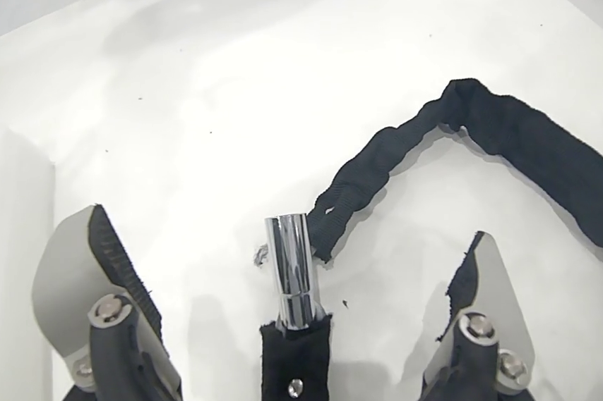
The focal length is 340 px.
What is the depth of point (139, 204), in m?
0.228
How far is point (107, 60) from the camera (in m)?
0.321
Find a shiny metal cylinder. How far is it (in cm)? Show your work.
Pixel: (287, 232)
Endpoints: (283, 216), (303, 328)
Span in the image = sqrt((303 - 283)^2 + (328 - 216)^2) = 114 px
Physical span: about 4.8 cm
Depth = focal length * physical span / span in the image = 340 * 4.8 / 114 = 14.3 cm
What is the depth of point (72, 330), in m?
0.086
